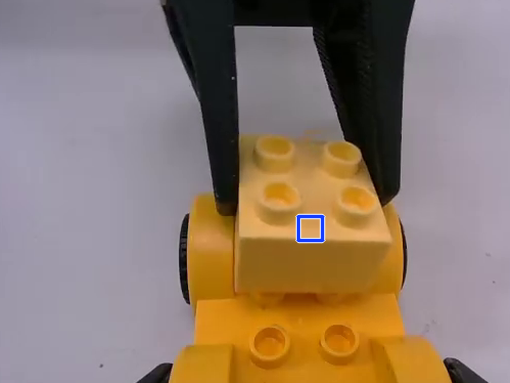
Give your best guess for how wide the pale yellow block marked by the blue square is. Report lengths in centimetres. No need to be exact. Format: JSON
{"value_cm": 3}
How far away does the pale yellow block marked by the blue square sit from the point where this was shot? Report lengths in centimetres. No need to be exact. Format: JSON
{"value_cm": 8}
